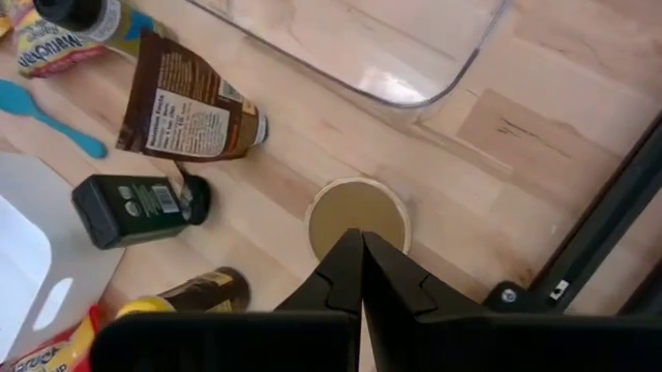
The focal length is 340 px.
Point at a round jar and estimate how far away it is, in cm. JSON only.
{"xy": [360, 215], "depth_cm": 18.0}
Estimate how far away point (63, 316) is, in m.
0.324
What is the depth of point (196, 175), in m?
0.330
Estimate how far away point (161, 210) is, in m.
0.307
